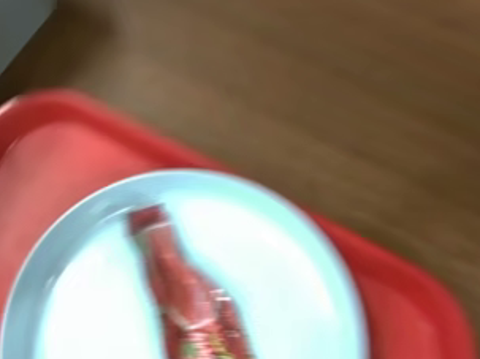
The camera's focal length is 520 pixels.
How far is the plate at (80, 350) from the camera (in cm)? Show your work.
True size ≈ 18.6 cm
Edge pixels: (0, 336), (365, 336)
Size in the image = 365 − 0 = 365 px
Depth = focal length × true size ÷ size in the image = 520 × 18.6 ÷ 365 = 26.5 cm
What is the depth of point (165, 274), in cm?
28.2
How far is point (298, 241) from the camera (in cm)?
26.8
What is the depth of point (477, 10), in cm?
31.0
